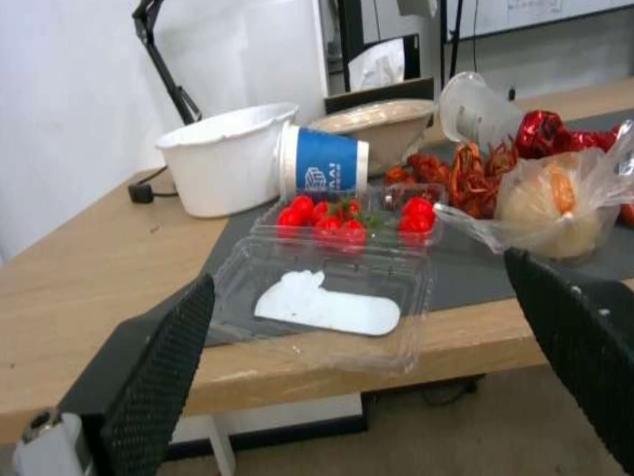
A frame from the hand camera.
Which is more close to camera, the spot at <617, 383> or the spot at <149, 160>? Tell me briefly.
=> The nearer one is the spot at <617, 383>.
The spot at <225, 276> or the spot at <330, 20>, which one's closer? Tell me briefly.
=> I'd say the spot at <225, 276>.
depth from camera for the spot at <119, 444>
Tell me briefly.
=> It's 7.1 cm away.
